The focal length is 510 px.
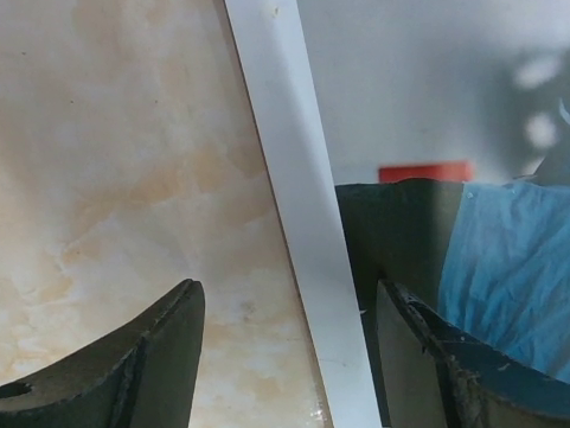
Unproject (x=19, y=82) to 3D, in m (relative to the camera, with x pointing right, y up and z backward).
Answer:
(-0.071, 0.035, -0.137)

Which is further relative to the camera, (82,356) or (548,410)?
(82,356)

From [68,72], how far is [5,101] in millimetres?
21

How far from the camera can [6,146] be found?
0.145 meters

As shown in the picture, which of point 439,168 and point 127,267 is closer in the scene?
point 439,168

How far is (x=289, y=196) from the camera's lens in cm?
14.1

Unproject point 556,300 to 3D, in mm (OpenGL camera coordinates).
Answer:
(79, -25, -146)

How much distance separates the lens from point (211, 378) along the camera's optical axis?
0.172m

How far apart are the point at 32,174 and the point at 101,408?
0.328 ft

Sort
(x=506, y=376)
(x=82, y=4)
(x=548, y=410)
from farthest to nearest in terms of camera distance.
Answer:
(x=82, y=4) > (x=506, y=376) > (x=548, y=410)

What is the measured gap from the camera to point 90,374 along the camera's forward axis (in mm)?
81

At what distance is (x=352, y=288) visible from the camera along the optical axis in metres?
0.151

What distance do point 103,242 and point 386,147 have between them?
0.288ft

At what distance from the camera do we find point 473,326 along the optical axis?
0.500 ft

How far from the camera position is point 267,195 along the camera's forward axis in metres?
0.144

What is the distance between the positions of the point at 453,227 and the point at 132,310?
10.2 cm

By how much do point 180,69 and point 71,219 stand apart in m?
0.057

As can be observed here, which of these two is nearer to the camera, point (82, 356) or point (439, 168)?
point (82, 356)

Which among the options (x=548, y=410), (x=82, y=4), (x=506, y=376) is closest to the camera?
(x=548, y=410)

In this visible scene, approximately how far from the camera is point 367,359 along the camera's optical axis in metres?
0.161

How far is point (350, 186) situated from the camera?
0.139m

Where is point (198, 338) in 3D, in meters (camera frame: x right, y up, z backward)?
(-0.024, -0.034, -0.139)
